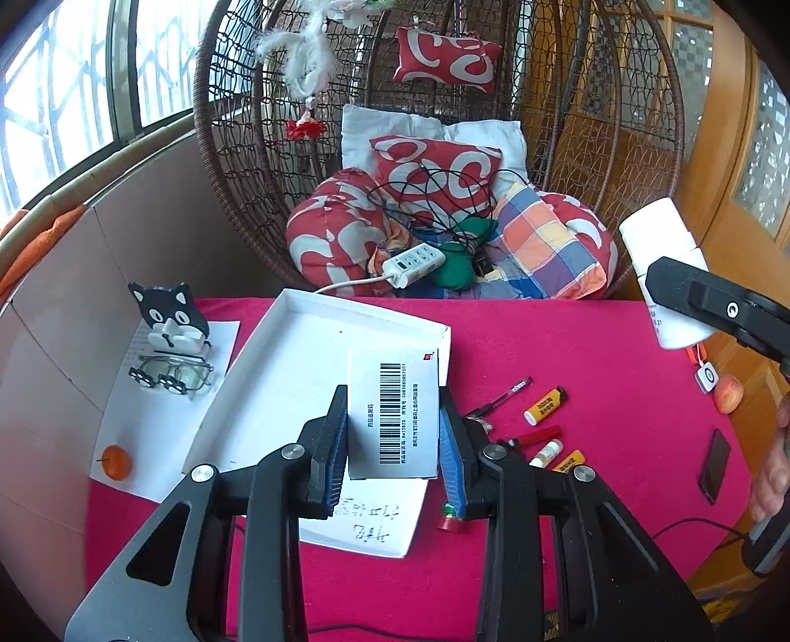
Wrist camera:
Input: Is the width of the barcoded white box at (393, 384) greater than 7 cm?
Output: No.
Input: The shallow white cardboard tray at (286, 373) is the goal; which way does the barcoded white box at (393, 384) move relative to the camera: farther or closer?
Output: Farther.
